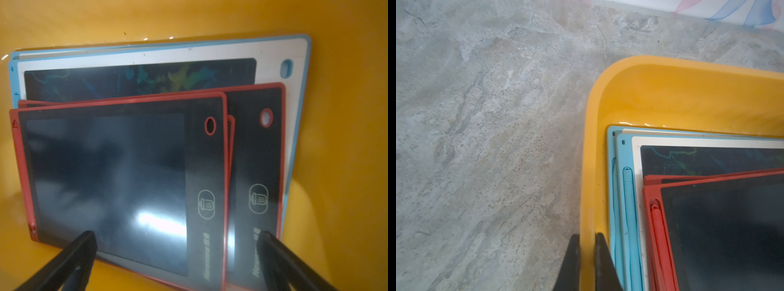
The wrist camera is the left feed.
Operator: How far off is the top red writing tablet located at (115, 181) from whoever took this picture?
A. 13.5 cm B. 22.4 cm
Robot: A
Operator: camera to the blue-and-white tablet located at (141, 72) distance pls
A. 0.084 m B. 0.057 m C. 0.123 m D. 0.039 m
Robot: C
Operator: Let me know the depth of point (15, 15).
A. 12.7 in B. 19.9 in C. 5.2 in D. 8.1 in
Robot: C
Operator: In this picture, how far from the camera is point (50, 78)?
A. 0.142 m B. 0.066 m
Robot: A
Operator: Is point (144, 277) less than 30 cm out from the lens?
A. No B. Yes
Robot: B
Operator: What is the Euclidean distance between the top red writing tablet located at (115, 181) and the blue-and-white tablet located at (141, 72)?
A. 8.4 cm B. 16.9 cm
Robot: A
